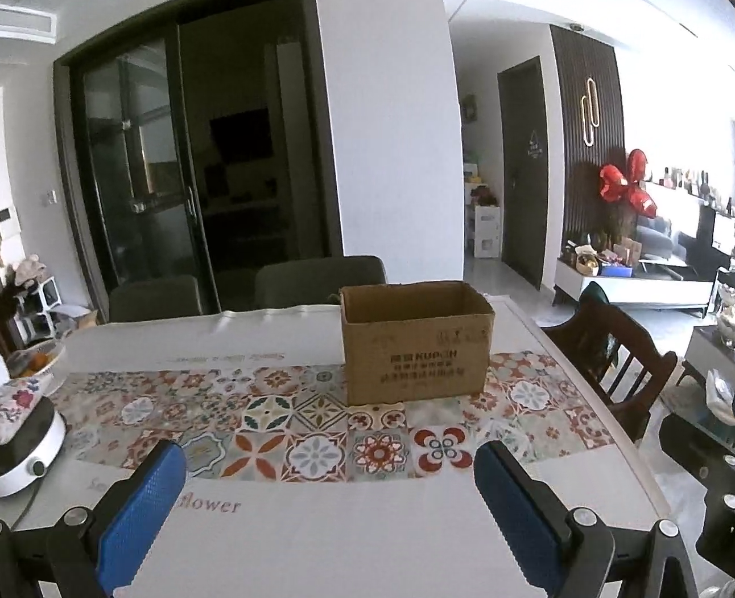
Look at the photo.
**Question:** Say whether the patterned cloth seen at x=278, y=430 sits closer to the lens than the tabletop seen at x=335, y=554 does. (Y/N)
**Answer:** N

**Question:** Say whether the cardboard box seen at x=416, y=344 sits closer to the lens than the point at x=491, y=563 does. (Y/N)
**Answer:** N

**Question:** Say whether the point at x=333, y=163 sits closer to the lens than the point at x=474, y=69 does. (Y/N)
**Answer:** Y

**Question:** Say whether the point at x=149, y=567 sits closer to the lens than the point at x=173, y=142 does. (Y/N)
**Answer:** Y

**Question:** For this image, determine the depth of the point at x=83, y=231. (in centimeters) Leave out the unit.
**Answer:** 153.2

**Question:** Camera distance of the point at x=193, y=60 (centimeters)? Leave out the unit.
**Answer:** 138.3

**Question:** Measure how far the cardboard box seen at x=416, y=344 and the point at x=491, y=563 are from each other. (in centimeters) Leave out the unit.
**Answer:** 31.8

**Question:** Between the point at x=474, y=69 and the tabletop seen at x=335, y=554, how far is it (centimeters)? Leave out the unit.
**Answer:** 453.7

